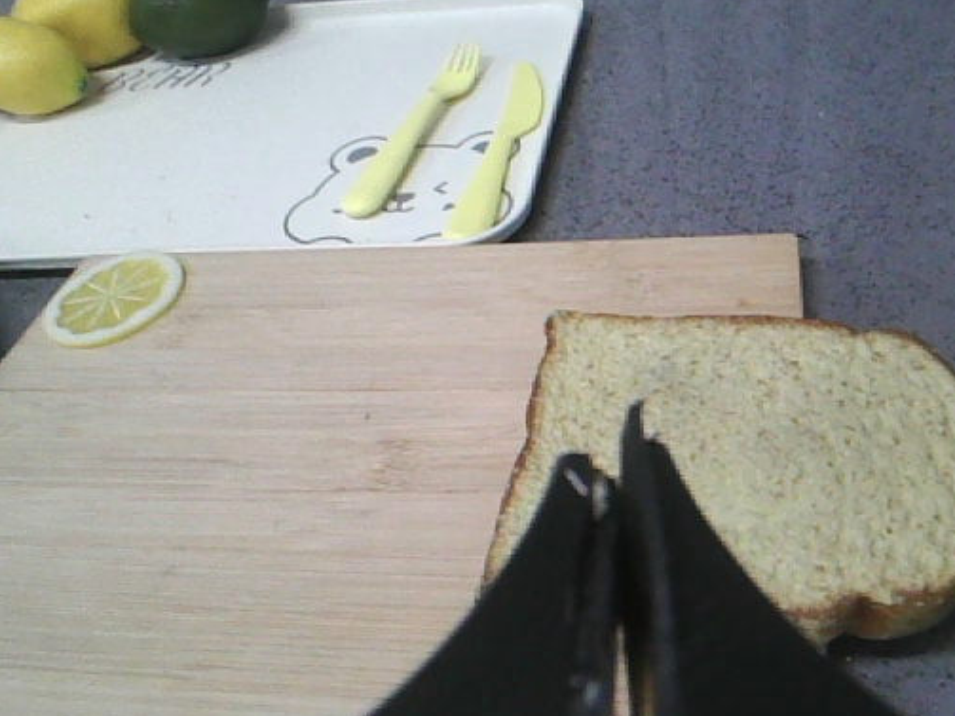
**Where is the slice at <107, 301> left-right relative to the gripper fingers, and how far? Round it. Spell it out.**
left: twenty-two centimetres

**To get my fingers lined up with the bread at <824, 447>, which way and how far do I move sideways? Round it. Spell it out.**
right: seven centimetres

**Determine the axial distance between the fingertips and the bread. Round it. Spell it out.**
fifteen centimetres

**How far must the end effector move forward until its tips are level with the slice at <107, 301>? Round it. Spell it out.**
twenty-seven centimetres

